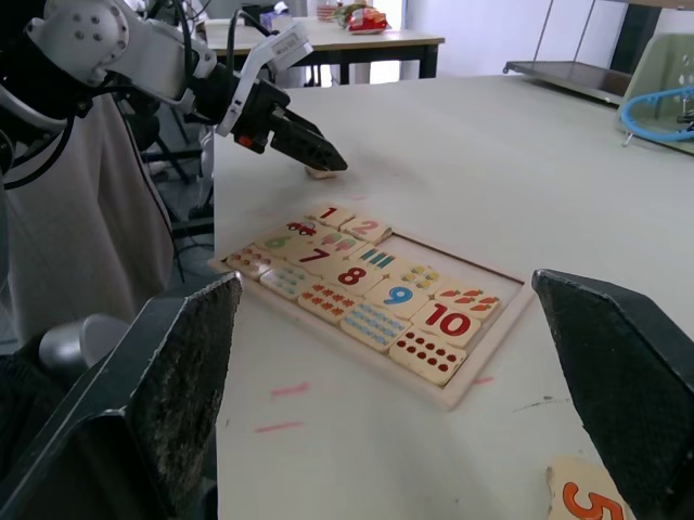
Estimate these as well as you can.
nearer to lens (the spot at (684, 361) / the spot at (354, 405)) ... the spot at (684, 361)
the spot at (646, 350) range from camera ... 6 centimeters
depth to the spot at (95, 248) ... 77 centimeters
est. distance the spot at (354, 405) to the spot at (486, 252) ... 17 centimeters
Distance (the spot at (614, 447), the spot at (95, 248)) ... 86 centimeters
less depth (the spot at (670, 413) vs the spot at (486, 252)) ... the spot at (670, 413)
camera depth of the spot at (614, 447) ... 7 centimeters
